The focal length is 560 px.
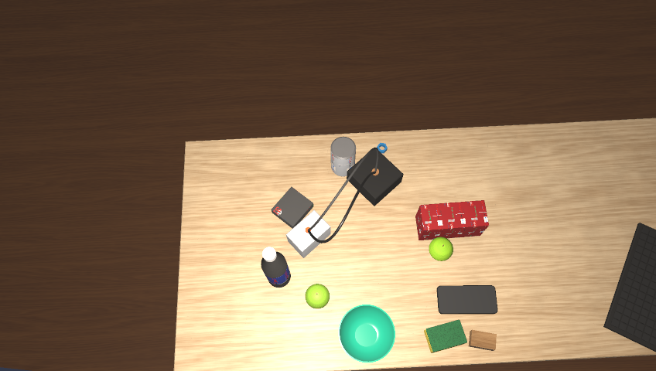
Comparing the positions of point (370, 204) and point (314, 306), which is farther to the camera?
point (370, 204)

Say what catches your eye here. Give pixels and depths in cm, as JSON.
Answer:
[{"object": "bottle", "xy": [275, 267], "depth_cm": 127.8}, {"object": "box", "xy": [452, 219], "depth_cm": 139.1}, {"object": "phone", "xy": [466, 299], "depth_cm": 140.3}]

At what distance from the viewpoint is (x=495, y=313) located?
139.1cm

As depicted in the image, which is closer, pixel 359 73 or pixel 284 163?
pixel 284 163

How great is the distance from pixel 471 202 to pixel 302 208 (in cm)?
43.7

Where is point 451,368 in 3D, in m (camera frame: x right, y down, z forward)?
(0.488, 0.724, 2.204)

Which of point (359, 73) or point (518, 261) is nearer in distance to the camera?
point (518, 261)

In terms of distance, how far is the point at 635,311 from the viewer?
1378mm

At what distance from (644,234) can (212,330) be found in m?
1.139

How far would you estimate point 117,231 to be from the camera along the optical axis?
7.981ft

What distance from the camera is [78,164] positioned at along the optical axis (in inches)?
100.55

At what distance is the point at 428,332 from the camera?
1.347 meters

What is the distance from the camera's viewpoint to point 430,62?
8.942ft

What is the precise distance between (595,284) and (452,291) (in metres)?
0.368

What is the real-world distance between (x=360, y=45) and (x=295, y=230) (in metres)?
1.602

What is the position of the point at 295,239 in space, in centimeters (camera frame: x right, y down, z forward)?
(-8.1, 13.7, 140.2)

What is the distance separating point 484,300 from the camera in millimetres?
1402

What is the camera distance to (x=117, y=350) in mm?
2248
